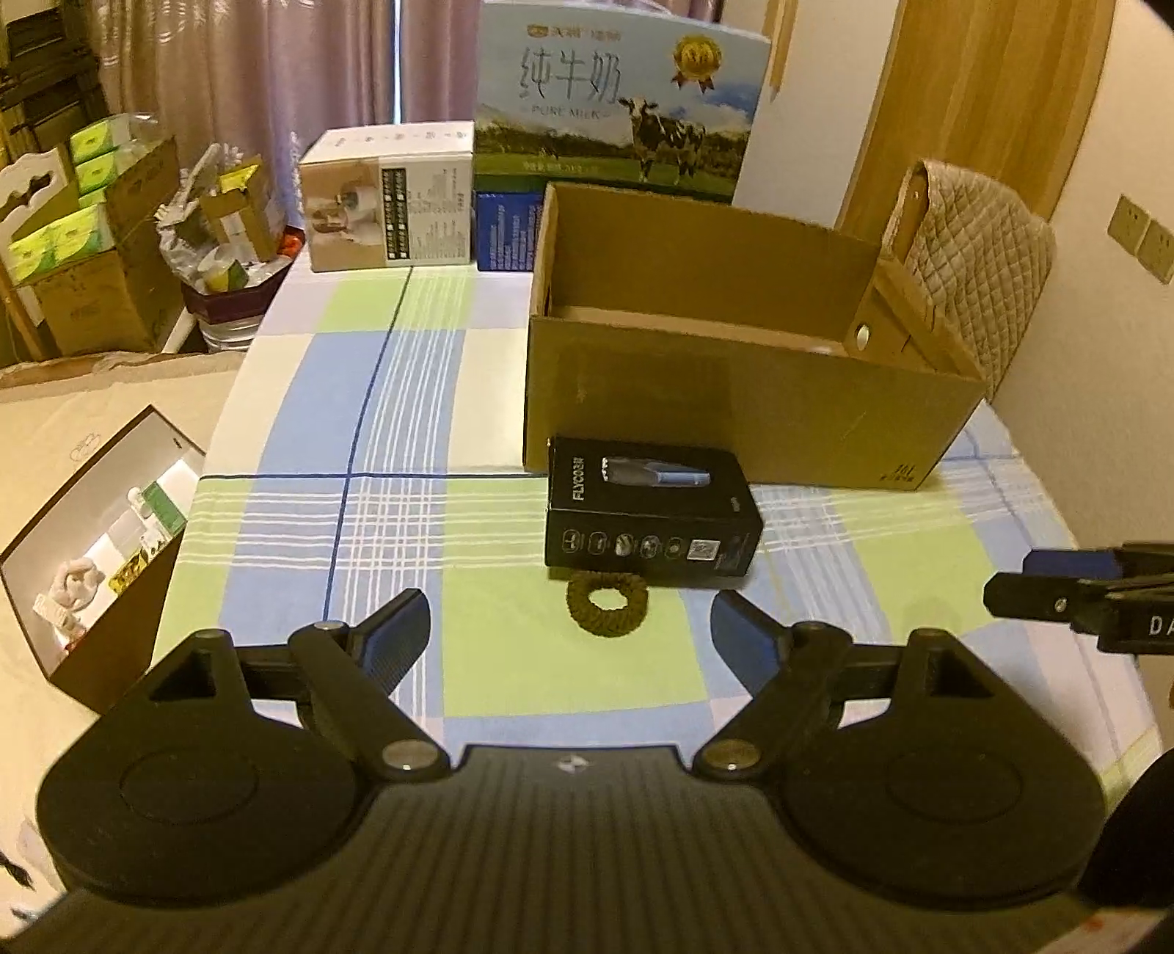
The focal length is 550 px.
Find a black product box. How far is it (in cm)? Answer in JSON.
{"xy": [654, 511], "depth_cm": 30.5}
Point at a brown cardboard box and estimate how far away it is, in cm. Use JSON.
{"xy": [780, 382], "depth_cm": 32.1}
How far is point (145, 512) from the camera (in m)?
0.579
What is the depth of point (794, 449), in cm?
37.0
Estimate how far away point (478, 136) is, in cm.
44.8
